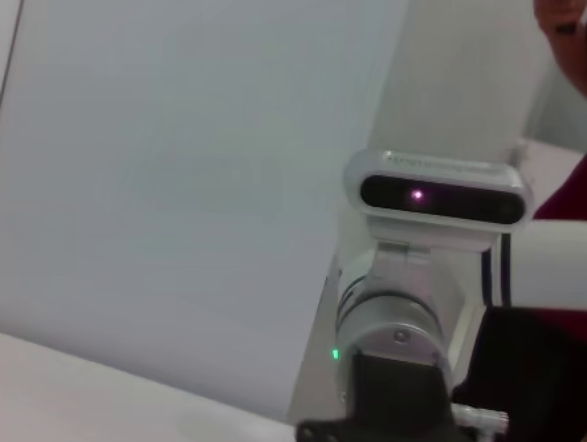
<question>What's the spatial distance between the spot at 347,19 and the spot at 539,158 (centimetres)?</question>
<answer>124.8</answer>
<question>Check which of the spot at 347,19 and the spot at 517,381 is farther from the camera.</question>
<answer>spot at 517,381</answer>
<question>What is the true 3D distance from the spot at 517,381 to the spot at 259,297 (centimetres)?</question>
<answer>44.4</answer>
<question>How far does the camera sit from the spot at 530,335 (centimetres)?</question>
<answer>111.3</answer>
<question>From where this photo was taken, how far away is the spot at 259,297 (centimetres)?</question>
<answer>87.3</answer>
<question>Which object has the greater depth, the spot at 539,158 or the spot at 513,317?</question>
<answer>spot at 539,158</answer>
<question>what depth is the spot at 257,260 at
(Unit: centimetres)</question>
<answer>86.9</answer>
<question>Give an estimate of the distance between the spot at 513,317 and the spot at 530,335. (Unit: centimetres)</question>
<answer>3.3</answer>
